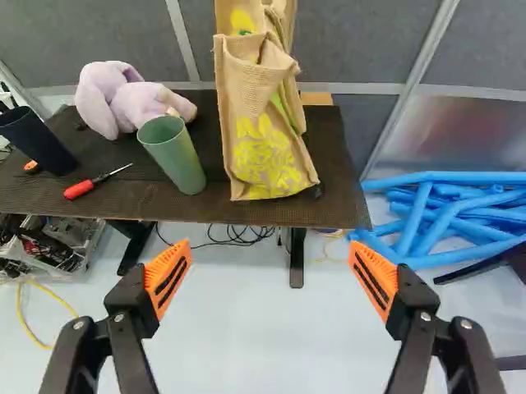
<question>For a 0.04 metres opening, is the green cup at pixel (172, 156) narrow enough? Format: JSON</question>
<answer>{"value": false}</answer>
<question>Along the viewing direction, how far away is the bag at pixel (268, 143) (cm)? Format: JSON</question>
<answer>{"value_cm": 30.2}</answer>
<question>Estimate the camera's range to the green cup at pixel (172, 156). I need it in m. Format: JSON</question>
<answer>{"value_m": 0.380}</answer>
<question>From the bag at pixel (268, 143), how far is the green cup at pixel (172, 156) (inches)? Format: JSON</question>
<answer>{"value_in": 8.0}</answer>
